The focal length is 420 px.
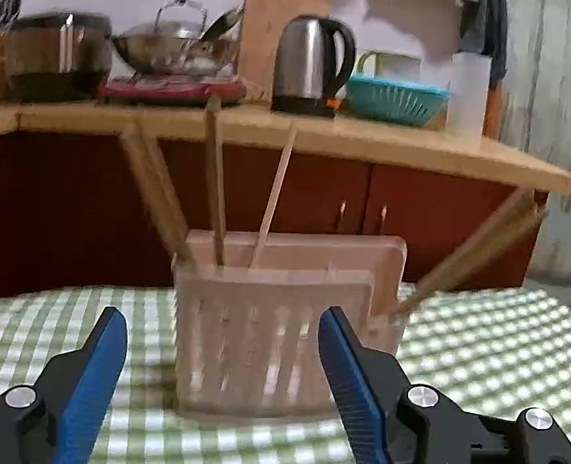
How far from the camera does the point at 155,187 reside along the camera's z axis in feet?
0.75

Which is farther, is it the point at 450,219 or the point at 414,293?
the point at 450,219

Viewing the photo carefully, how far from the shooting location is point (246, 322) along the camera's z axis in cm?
28.1

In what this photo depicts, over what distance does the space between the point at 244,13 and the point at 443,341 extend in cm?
105.6

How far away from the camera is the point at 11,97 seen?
930mm

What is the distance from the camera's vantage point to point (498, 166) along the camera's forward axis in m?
0.66

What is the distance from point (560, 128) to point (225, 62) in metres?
1.36

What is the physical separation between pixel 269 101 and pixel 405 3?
0.53m

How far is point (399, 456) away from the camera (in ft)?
0.23

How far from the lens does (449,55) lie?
112.1cm

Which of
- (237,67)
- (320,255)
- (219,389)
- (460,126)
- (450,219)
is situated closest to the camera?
(219,389)

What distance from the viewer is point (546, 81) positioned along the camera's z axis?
52.86 inches

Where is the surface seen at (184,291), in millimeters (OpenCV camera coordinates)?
(-67, 40, 269)

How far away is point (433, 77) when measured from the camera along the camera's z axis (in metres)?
1.15

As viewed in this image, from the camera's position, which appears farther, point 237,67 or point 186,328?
point 237,67

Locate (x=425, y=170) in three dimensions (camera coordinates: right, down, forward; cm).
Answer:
(24.8, -10.5, 69.5)

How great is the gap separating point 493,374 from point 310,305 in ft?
0.92
